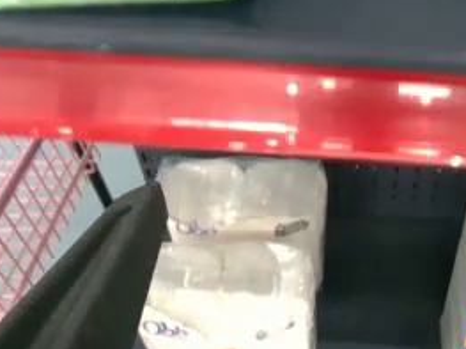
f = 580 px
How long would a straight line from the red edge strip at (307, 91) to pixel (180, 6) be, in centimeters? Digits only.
8.1
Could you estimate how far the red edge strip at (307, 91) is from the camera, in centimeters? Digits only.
25.2
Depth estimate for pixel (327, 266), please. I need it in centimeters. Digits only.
67.8
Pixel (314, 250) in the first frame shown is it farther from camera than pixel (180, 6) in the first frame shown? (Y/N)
Y
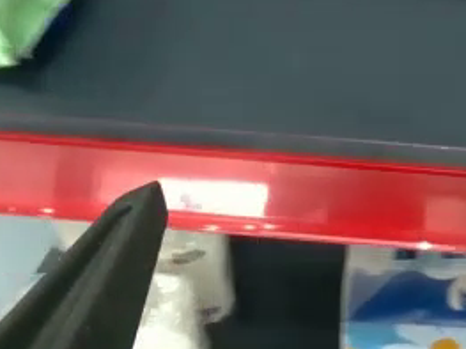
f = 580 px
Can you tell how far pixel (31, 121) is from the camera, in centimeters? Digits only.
28.8
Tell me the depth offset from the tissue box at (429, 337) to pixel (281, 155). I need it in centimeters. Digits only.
-17.4
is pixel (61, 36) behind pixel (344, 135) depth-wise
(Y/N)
Y
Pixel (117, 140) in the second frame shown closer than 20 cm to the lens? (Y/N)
N
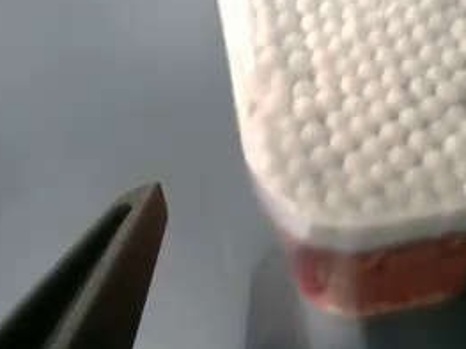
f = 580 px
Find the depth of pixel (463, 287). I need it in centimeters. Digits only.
15.4
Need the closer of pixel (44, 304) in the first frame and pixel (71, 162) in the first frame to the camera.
pixel (44, 304) in the first frame
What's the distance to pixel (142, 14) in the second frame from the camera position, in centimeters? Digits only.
35.2
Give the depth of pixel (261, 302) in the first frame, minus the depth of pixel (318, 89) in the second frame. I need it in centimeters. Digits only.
19.4
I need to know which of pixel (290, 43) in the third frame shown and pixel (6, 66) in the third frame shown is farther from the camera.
pixel (6, 66) in the third frame shown
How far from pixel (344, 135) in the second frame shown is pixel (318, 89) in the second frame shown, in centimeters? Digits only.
3.8
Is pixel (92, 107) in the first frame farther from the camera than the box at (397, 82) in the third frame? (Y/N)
Y
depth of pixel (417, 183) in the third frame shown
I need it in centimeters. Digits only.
9.7
